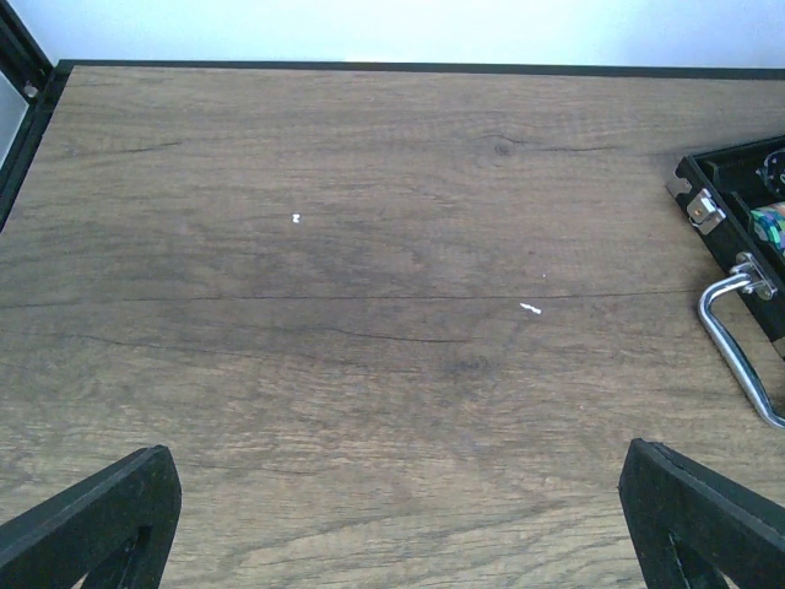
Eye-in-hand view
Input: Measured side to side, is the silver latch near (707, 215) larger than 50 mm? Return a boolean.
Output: false
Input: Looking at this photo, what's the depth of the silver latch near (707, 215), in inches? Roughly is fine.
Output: That's 13 in.
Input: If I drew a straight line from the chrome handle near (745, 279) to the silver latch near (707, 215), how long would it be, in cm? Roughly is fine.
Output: I'd say 5 cm.
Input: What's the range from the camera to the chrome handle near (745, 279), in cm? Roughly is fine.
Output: Around 32 cm.
